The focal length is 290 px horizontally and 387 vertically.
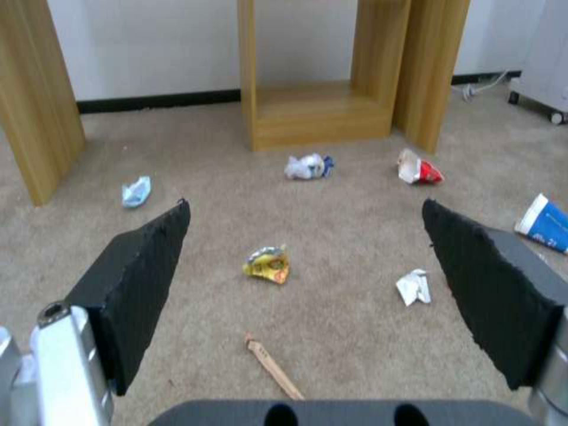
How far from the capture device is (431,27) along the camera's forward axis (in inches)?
39.40

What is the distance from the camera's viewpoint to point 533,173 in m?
0.988

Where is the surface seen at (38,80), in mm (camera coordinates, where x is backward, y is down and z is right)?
(-844, -295, -740)

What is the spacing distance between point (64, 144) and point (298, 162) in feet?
2.600

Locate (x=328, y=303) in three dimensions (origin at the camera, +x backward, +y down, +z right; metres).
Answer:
(-0.593, 0.143, 0.091)

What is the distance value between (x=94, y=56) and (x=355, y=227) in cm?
125.7

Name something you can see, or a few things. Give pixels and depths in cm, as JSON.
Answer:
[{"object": "red-white cup", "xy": [418, 169], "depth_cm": 89.3}, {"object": "blue-white cup", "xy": [544, 223], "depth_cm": 71.2}, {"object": "wooden stick", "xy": [273, 366], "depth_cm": 48.4}, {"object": "yellow wrapper", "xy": [268, 264], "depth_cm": 62.8}]

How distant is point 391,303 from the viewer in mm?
594

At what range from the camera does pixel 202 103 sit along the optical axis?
1413 mm

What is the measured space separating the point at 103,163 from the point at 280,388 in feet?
2.924

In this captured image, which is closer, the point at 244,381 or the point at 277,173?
the point at 244,381

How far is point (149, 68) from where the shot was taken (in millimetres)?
1309

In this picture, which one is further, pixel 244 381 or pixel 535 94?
pixel 535 94

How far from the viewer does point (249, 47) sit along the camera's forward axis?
94.8cm

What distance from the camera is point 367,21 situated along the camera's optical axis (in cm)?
122.0

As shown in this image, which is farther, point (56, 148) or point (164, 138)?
point (164, 138)

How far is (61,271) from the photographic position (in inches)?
25.27

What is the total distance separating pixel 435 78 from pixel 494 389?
81.1cm
